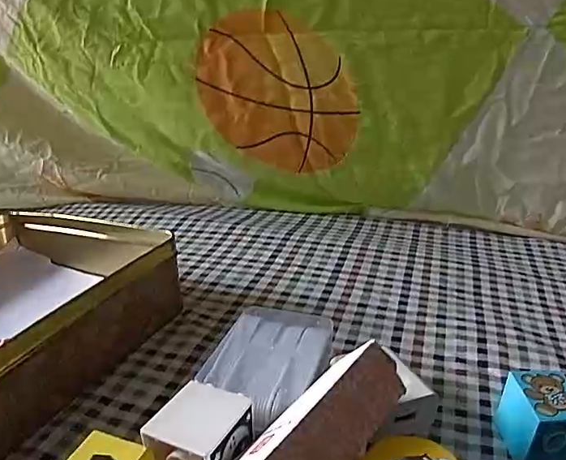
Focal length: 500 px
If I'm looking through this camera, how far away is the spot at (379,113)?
44.9 cm.
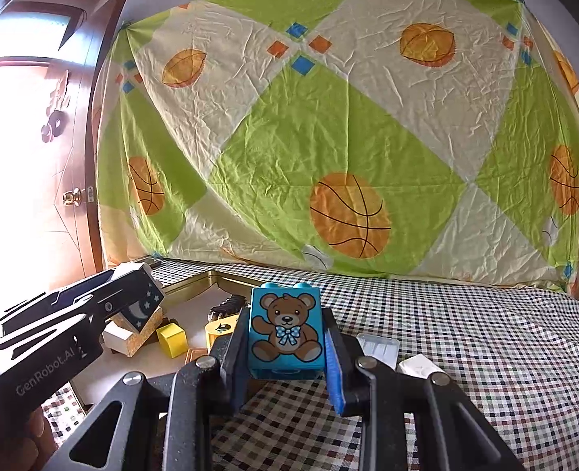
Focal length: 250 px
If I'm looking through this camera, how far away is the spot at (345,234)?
46.1 cm.
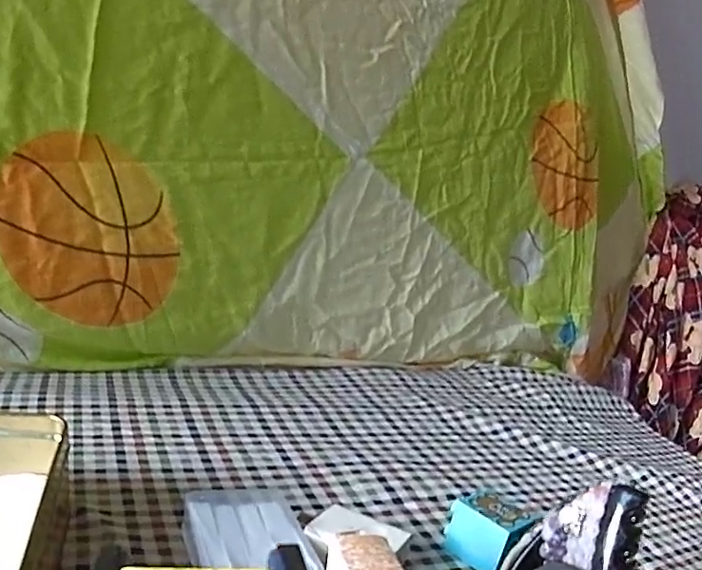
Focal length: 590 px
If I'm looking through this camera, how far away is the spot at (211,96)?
45.6 cm.
